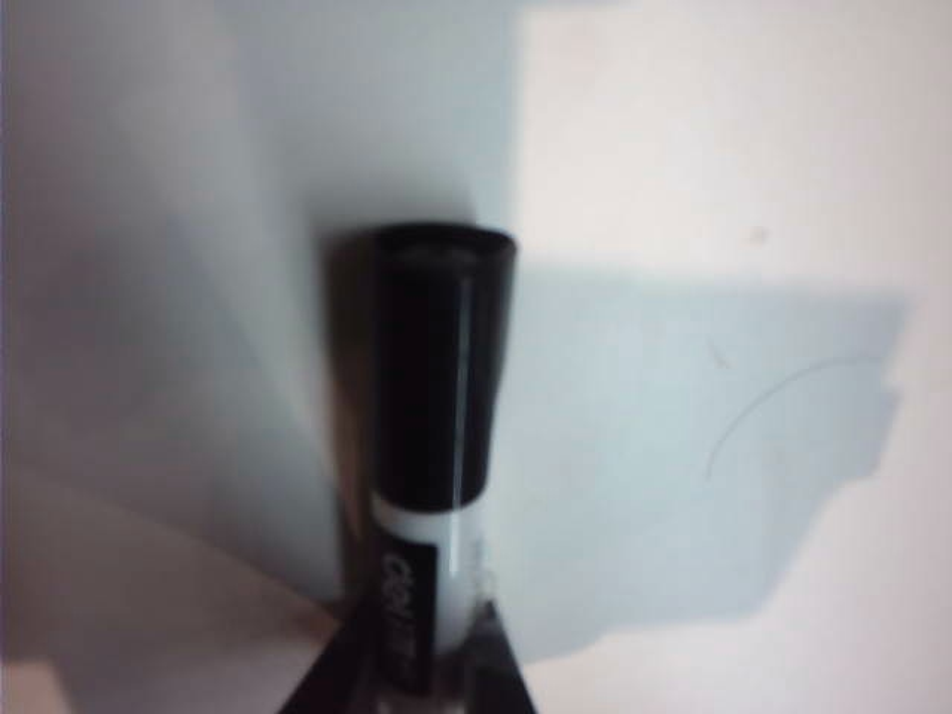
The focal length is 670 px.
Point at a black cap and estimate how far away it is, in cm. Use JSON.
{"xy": [441, 274], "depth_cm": 6.7}
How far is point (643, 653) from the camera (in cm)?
12.9
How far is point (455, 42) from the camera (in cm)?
7.1
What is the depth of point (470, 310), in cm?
6.9
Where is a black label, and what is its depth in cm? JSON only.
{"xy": [408, 564], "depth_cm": 8.1}
